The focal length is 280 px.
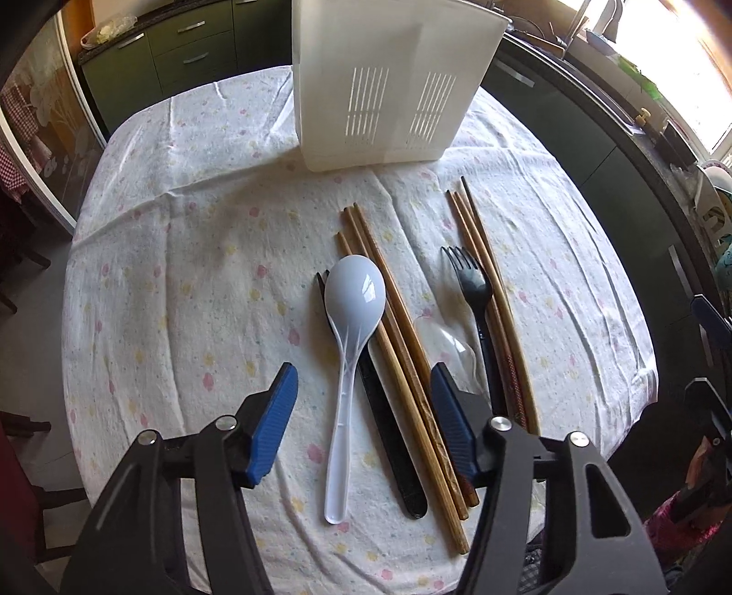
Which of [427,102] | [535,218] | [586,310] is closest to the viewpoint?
[427,102]

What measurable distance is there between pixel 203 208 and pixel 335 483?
0.700ft

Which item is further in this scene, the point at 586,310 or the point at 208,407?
the point at 586,310

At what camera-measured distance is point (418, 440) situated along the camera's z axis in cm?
14.7

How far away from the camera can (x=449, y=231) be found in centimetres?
20.8

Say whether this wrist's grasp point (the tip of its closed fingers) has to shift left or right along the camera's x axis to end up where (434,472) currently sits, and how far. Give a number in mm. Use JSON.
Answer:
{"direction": "right", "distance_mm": 42}

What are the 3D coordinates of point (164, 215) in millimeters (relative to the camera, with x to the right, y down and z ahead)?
(-163, -69, 181)

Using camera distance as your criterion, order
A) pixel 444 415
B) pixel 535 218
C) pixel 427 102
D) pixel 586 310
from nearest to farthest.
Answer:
1. pixel 444 415
2. pixel 427 102
3. pixel 586 310
4. pixel 535 218

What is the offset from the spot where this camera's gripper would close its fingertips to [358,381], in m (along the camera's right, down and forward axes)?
(-0.003, 0.012, 0.028)

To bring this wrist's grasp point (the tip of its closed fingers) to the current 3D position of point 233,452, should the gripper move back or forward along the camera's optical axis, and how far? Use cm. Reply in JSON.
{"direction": "back", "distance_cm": 6.7}

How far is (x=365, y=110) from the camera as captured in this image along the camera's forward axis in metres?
0.164

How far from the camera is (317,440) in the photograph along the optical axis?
0.143m

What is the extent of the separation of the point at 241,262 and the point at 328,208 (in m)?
0.074

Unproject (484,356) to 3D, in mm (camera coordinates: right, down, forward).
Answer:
(80, 38, 173)

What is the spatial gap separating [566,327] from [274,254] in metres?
0.238

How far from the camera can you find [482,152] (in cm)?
25.0

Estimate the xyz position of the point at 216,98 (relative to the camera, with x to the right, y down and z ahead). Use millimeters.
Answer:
(-187, -256, 253)

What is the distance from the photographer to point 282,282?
17.4 cm

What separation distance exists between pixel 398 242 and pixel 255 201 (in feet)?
0.369

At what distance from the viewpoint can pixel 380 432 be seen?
0.487 ft

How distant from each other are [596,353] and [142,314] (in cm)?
36.9

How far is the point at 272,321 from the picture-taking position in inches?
6.49

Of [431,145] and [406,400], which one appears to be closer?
[406,400]

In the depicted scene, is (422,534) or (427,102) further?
(427,102)

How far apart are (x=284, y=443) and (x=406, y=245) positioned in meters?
0.153

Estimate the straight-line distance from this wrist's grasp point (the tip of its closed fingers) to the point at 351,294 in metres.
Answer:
0.048

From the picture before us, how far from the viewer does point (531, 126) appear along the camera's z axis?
50.2 cm
